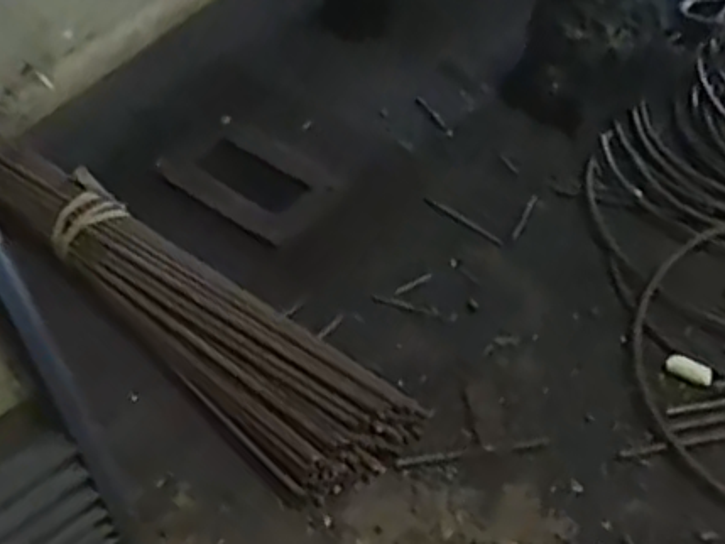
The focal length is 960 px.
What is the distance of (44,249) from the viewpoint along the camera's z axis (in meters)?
0.650

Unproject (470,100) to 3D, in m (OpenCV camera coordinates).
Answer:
(0.084, -0.133, 0.750)

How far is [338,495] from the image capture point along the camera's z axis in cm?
52.2

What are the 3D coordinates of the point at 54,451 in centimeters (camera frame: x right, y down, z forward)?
(-12.5, 7.3, 38.7)

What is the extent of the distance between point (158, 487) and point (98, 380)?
0.095 meters

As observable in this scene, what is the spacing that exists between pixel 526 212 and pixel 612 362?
13.8cm

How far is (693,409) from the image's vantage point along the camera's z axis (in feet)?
1.806

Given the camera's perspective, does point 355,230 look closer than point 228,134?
Yes

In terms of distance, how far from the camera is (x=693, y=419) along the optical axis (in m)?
0.547

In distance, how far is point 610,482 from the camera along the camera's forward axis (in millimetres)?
525

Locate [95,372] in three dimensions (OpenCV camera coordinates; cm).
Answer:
(-16.6, 6.2, 59.0)

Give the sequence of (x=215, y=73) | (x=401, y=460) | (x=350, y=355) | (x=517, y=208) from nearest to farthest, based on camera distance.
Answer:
(x=401, y=460) < (x=350, y=355) < (x=517, y=208) < (x=215, y=73)

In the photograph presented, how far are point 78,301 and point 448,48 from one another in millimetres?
360

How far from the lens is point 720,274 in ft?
2.007

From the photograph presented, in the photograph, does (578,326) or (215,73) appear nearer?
(578,326)

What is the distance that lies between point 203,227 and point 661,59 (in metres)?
0.380

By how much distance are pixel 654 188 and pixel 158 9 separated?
0.485 meters

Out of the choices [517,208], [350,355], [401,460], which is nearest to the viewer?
[401,460]

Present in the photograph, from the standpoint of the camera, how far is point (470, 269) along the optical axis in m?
0.635

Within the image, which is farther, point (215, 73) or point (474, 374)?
point (215, 73)

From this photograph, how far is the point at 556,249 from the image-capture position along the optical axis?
2.111 feet

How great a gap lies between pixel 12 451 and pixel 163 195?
303 mm

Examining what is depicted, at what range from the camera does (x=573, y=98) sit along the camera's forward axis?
0.698 m
